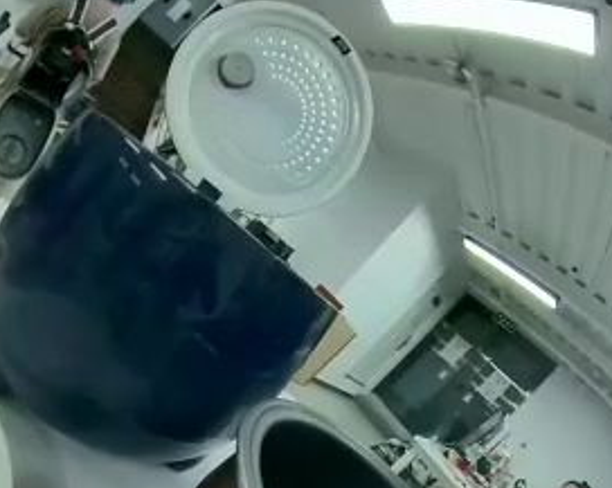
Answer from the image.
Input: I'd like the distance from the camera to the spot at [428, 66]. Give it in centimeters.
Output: 272.9 centimeters
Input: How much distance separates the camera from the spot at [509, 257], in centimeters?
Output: 356.8 centimeters
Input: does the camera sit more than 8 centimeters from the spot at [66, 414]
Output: Yes
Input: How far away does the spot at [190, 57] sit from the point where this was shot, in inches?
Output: 15.1 inches
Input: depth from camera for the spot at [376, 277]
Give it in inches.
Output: 149.9 inches
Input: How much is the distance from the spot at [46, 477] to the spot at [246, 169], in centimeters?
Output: 39.5 centimeters
